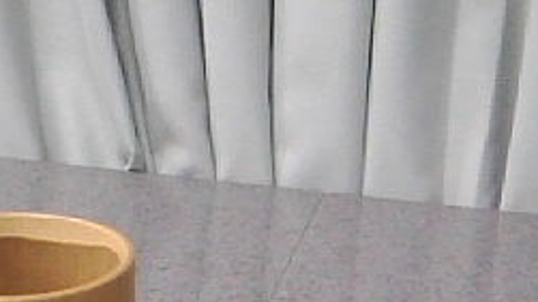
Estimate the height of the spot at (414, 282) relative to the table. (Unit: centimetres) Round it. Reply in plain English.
Measured up from the table, the spot at (414, 282) is at 0 centimetres.
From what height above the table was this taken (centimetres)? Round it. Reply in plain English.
The lens's height over the table is 27 centimetres.
